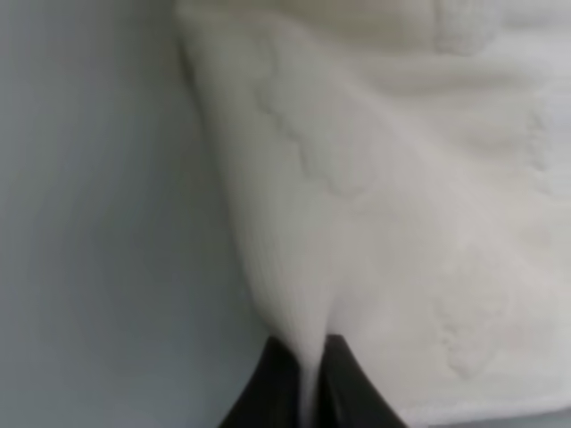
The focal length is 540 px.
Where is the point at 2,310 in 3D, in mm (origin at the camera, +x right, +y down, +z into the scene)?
(-85, 28, 163)

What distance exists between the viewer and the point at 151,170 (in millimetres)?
160

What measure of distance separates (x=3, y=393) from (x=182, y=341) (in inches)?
2.23

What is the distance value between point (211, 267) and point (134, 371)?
2.27 inches

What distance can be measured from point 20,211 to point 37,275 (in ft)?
0.064

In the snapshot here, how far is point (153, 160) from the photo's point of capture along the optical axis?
15.9cm

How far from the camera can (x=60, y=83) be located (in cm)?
15.4

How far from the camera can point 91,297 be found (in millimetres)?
165

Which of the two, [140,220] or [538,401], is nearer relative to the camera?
[538,401]

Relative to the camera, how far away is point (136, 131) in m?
0.158

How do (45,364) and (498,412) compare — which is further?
(45,364)

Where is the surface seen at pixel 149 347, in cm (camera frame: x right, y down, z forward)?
(-4.3, 4.1, 16.9)

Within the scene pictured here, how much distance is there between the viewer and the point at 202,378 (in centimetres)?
17.2

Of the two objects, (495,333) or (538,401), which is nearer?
(538,401)

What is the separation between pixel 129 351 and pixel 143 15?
3.76 inches

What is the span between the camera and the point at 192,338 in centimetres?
16.9

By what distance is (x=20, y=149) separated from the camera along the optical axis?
0.154 meters

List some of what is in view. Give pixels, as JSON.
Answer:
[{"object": "cream towel", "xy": [402, 206]}]
